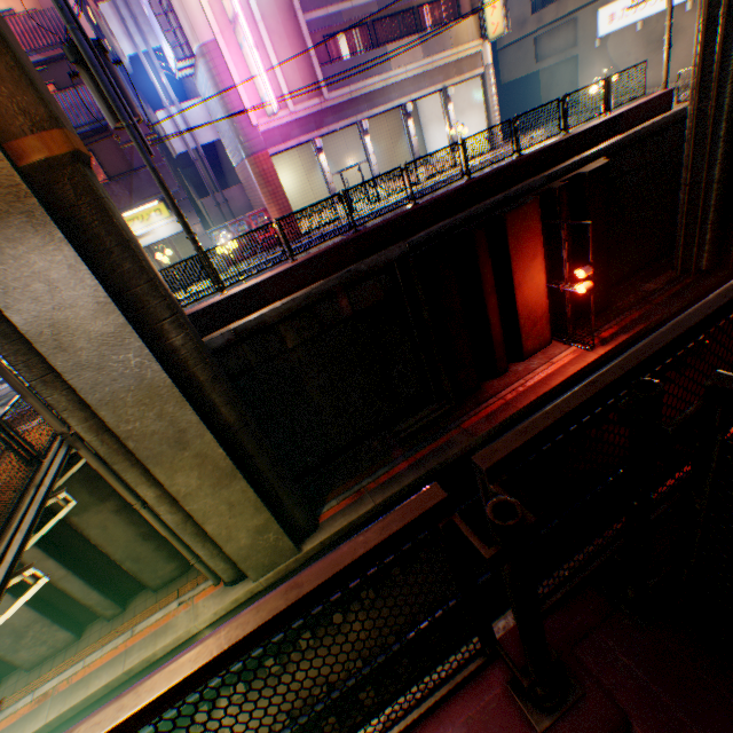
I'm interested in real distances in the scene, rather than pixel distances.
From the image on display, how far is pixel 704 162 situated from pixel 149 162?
1879 cm

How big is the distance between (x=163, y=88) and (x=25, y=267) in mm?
23563

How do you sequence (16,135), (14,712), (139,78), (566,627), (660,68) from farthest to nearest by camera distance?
(139,78) → (660,68) → (14,712) → (16,135) → (566,627)

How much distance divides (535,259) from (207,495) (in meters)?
13.1

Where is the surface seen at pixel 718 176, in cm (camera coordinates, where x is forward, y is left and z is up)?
(1391, -1336, 719)

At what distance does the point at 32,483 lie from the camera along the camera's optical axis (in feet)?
22.4

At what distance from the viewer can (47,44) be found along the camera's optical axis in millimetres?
15180

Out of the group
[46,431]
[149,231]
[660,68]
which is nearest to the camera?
[46,431]

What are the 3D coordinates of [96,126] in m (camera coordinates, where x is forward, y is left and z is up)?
(15.12, 11.13, 9.90)

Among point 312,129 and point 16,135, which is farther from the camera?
point 312,129

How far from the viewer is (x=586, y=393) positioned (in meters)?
1.27

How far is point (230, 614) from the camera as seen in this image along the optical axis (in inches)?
423

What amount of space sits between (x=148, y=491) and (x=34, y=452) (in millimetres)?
2441

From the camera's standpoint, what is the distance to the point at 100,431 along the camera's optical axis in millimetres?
7918

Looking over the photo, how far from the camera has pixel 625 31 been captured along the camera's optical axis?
76.3 feet

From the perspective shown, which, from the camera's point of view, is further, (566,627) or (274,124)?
(274,124)

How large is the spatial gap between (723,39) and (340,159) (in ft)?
68.8

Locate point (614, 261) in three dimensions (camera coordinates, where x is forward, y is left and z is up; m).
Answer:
(16.52, -11.17, 4.72)

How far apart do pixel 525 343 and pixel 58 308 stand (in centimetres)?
1440

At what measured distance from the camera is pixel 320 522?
462 inches

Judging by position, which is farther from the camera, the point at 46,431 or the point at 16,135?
the point at 46,431

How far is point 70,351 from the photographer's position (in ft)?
22.5

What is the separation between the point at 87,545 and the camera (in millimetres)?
10555
